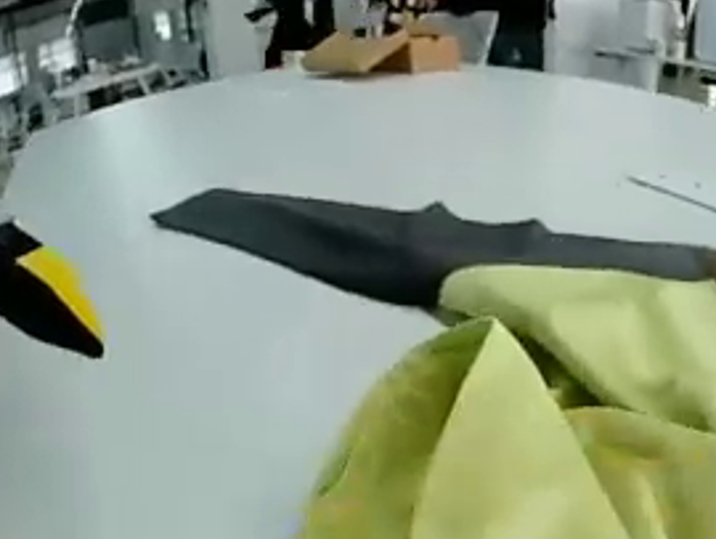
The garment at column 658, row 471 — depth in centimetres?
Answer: Maybe 13.2 cm.
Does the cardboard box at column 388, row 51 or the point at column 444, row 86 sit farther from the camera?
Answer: Probably the cardboard box at column 388, row 51.
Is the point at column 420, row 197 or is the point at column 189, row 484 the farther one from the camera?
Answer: The point at column 420, row 197, it's more distant.
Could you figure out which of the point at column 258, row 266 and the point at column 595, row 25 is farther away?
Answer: The point at column 595, row 25, by depth.
